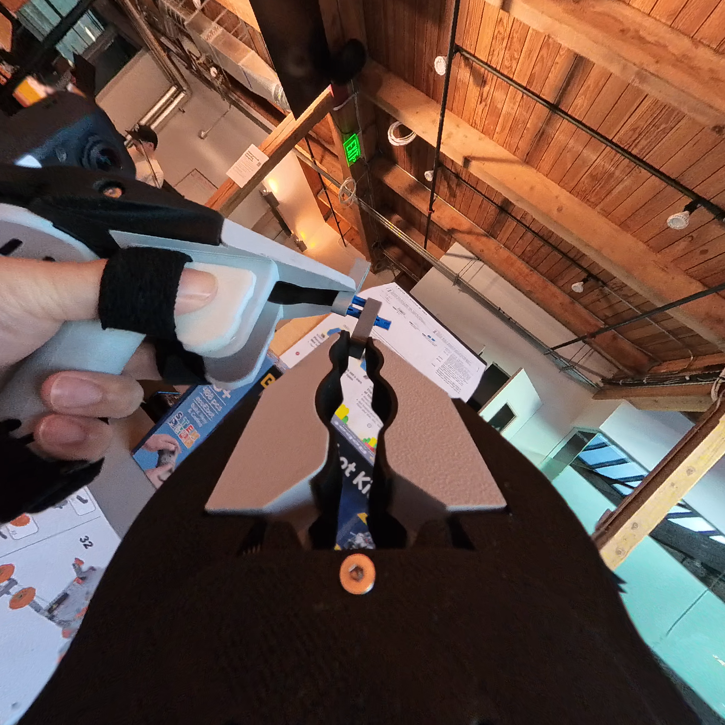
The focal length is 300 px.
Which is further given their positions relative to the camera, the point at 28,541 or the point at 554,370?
the point at 554,370

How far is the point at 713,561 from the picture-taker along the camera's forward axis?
3.444 metres

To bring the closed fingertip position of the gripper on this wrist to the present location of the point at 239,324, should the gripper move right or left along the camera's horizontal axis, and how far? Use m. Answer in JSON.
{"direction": "left", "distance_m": 0.049}

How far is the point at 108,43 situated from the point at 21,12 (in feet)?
4.516

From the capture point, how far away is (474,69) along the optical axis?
2.567 m

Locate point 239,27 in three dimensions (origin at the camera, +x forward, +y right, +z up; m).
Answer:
(3.918, -1.588, 4.317)

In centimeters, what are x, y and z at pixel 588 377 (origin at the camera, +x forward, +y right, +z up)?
(433.8, 322.9, -20.7)

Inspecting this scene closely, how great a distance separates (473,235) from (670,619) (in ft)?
16.637

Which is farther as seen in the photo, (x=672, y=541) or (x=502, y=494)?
(x=672, y=541)

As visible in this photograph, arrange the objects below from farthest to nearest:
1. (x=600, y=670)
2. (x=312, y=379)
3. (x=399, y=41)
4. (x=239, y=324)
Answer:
(x=399, y=41) → (x=239, y=324) → (x=312, y=379) → (x=600, y=670)

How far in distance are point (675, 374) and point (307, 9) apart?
15.943 ft

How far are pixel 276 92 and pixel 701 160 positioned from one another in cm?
417.4

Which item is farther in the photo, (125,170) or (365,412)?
(365,412)

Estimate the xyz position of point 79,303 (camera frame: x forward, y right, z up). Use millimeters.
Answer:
(99, -92, 19)

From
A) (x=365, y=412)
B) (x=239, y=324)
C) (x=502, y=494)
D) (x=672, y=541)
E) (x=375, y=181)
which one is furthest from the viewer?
(x=375, y=181)

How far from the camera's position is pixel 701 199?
2.073 m

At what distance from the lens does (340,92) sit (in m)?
3.299

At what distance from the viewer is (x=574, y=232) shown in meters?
2.747

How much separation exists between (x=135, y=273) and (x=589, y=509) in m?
4.818

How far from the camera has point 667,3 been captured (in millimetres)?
1599

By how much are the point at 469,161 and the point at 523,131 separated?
1.599ft

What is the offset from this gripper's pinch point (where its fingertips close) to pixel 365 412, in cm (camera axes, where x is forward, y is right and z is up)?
(35.1, 0.7, -9.6)

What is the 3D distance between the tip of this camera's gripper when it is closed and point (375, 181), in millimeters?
5667

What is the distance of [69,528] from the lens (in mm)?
283

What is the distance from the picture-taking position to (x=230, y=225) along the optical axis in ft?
0.418

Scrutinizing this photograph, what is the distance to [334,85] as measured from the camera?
10.514ft

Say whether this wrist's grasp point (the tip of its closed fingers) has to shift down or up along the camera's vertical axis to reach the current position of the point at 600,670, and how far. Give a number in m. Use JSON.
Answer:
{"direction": "down", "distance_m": 0.054}
